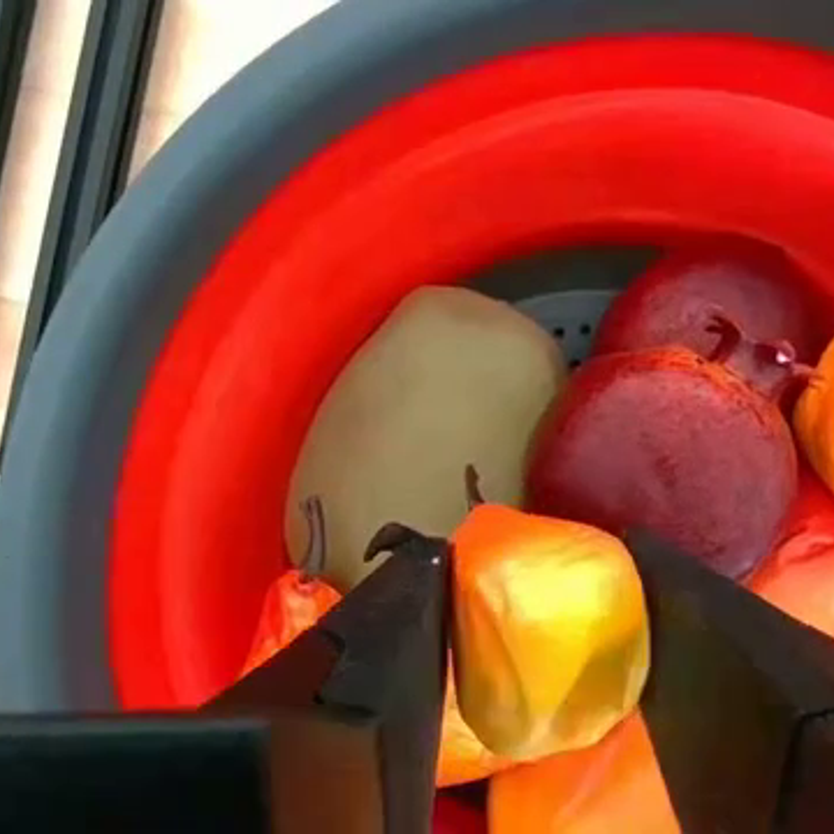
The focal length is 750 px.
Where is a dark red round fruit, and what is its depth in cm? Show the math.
Location: (666, 450)
Opposite edges: (567, 394), (796, 470)
Apparent size = sqrt((796 - 567)^2 + (470 - 394)^2) = 241 px
True size: about 3.8 cm
Depth = focal length * true size / apparent size = 750 * 3.8 / 241 = 11.8 cm
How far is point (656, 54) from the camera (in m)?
0.12
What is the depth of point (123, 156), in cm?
31.8
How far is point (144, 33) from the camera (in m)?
0.31
